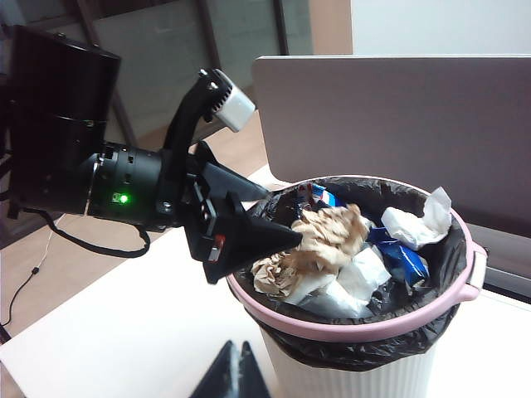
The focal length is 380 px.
Where's the ball @ (319,245) relative to the claw, left or right? right
